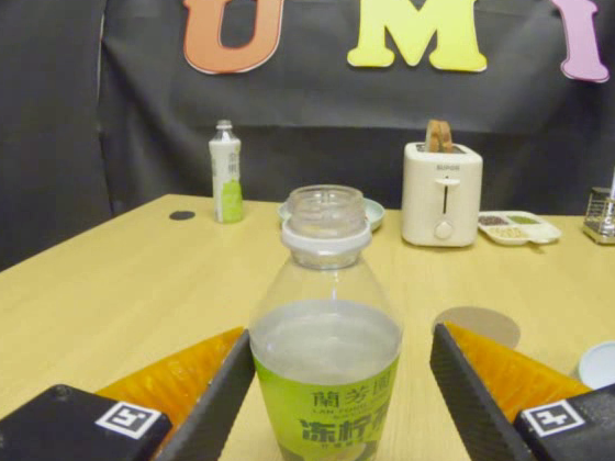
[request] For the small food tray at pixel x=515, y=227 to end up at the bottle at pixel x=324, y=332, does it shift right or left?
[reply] left
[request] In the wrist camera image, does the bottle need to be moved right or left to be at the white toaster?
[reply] right
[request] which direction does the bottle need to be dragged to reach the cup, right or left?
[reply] right
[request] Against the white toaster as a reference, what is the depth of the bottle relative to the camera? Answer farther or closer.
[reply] closer
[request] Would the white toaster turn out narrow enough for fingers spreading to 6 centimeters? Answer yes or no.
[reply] no
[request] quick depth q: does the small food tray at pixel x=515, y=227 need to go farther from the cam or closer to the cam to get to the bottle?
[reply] closer
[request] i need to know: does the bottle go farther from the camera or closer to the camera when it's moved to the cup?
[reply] farther
